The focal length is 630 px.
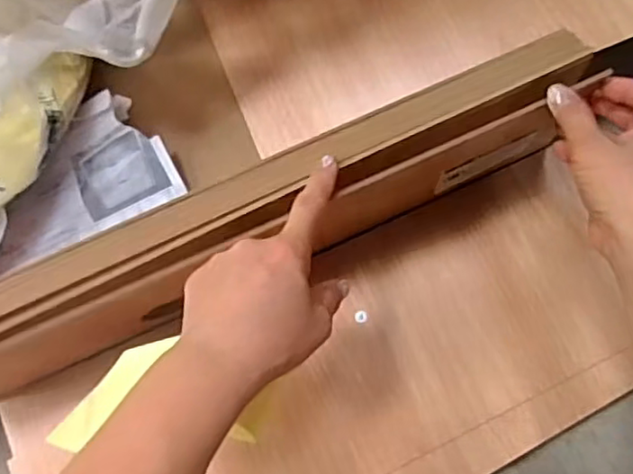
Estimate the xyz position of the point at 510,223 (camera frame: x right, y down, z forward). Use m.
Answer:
(0.178, -0.014, 0.572)

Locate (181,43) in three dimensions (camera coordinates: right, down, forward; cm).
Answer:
(-11.0, -16.0, 51.6)

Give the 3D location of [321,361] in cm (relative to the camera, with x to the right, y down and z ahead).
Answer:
(0.5, 10.4, 54.8)

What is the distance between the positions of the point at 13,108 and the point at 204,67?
0.145 metres

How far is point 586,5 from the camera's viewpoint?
50.2 cm

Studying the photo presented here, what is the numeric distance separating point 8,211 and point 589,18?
47.9 centimetres

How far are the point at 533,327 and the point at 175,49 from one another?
1.263 feet

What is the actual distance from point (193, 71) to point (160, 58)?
0.096 ft

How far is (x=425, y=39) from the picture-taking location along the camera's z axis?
508 millimetres

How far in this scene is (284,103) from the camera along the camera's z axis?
501mm

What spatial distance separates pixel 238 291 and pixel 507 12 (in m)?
0.333

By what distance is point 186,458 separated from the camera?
0.964 ft

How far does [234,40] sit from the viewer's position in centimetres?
51.0

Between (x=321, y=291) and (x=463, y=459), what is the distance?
22.9cm

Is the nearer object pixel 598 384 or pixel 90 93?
pixel 90 93

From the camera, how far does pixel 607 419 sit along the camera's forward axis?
55.6 cm

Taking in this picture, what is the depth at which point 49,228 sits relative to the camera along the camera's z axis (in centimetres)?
48.5

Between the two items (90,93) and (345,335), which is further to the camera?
(345,335)

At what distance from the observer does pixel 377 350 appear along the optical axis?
552 mm

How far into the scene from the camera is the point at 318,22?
0.512 metres
